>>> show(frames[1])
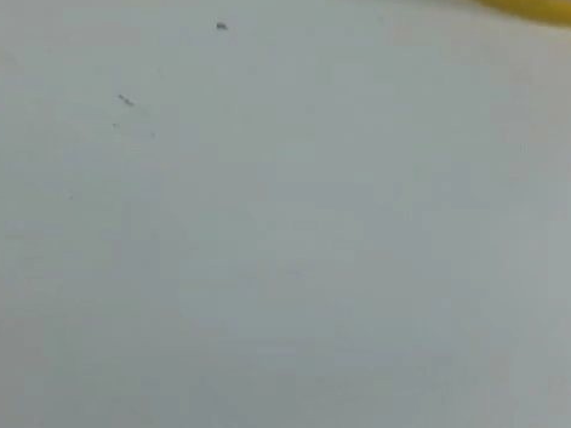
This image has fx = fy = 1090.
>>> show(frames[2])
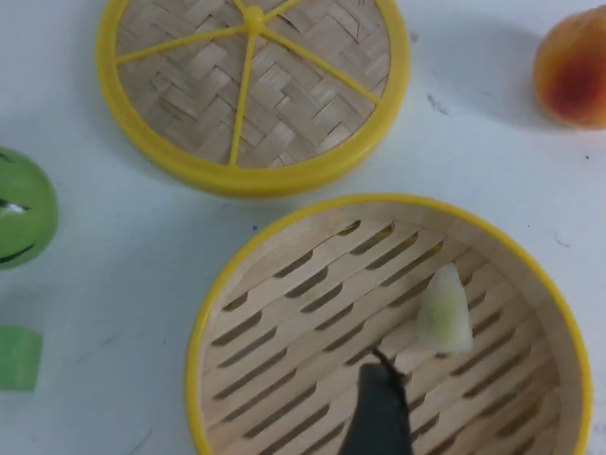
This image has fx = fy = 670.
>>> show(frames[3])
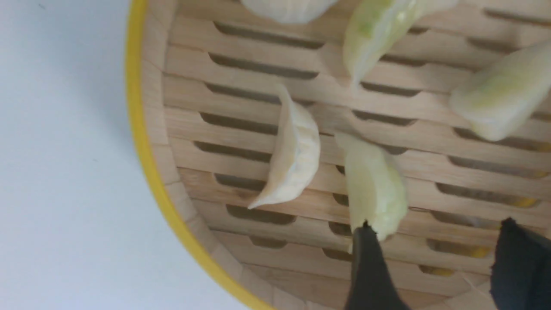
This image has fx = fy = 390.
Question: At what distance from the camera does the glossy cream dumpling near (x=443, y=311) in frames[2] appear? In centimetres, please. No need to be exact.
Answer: It's roughly 39 cm from the lens.

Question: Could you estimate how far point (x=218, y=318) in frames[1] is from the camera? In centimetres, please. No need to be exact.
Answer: Approximately 39 cm.

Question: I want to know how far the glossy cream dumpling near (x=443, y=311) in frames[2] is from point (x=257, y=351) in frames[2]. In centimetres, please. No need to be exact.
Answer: Roughly 11 cm.

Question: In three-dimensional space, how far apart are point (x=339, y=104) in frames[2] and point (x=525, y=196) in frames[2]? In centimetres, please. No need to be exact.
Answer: It comes to 15 cm.

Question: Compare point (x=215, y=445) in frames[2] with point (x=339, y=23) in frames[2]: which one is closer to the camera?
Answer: Point (x=215, y=445) in frames[2] is nearer.

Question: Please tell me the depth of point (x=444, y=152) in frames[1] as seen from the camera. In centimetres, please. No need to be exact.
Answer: That's 46 cm.

